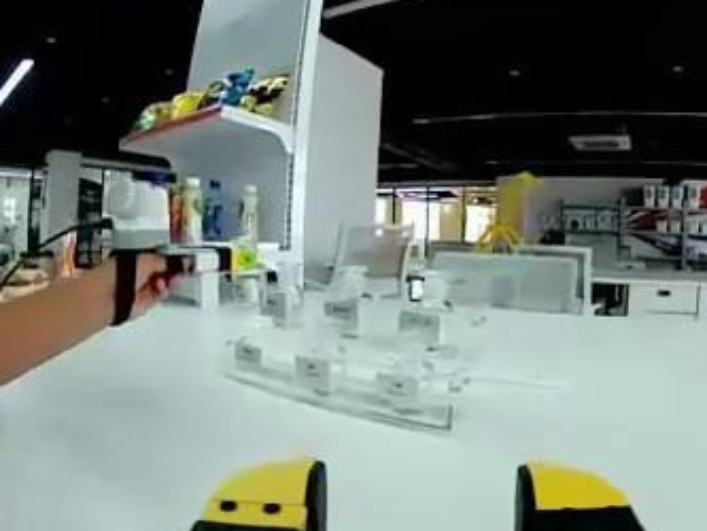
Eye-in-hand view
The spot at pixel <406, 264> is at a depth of 246 centimeters.
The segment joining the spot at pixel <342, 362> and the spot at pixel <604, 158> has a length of 541 centimeters.
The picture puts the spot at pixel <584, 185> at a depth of 488 centimeters.
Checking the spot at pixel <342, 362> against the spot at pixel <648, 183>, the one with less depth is the spot at pixel <342, 362>.
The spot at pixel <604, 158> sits 475 centimeters from the camera.
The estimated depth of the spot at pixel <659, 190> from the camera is 439 centimeters.
